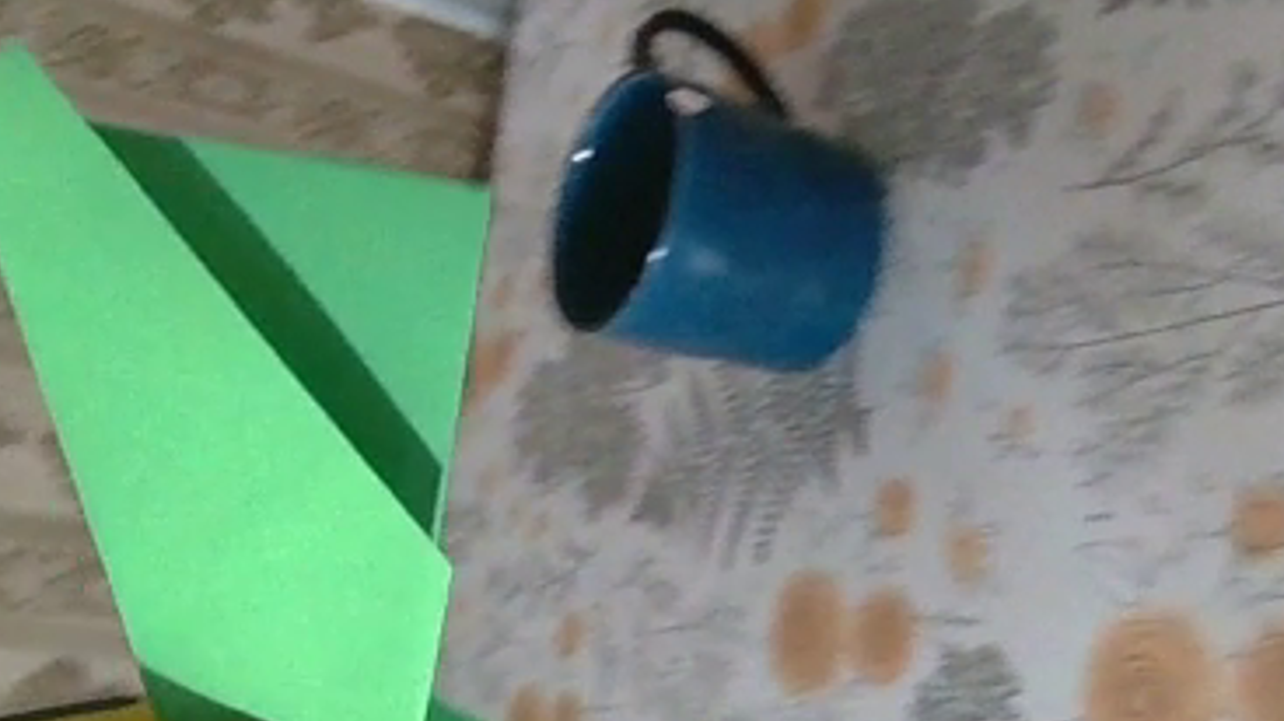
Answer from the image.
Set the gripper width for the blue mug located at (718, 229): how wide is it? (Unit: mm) 112 millimetres
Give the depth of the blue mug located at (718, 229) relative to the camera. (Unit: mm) 413 millimetres
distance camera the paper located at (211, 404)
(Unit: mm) 207 millimetres
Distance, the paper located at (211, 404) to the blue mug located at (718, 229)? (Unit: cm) 21.7 centimetres
